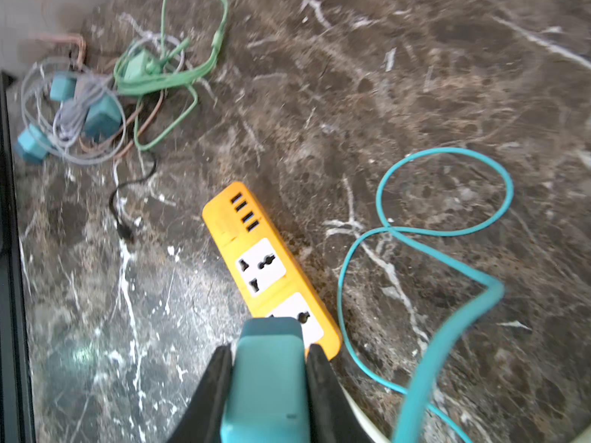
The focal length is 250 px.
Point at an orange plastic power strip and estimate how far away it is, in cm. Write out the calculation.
Position in the image: (275, 288)
Opposite edges: (242, 295), (296, 261)
Size in pixels = sqrt((296 - 242)^2 + (295 - 261)^2) = 64 px
Real size: about 5.2 cm
Distance = focal length * real size / size in pixels = 250 * 5.2 / 64 = 20.3 cm
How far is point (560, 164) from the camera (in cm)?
19.0
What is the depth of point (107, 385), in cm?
25.8
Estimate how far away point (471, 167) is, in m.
0.208
